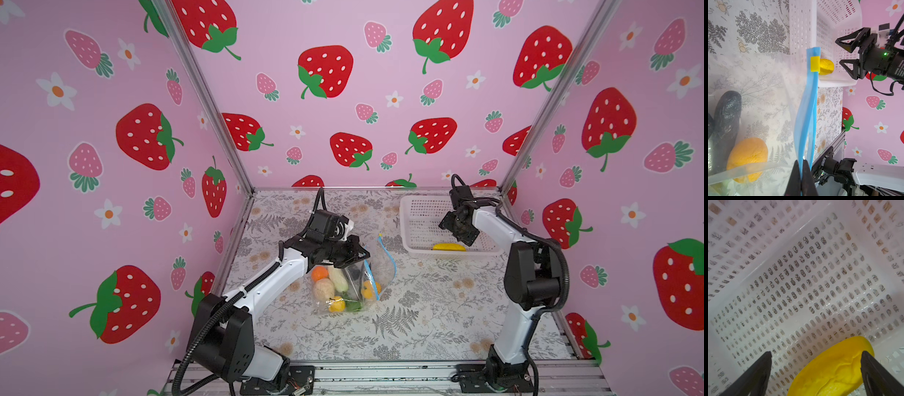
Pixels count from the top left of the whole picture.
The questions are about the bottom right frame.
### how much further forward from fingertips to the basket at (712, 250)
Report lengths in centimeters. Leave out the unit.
6.4

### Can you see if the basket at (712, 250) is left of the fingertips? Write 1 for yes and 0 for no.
1

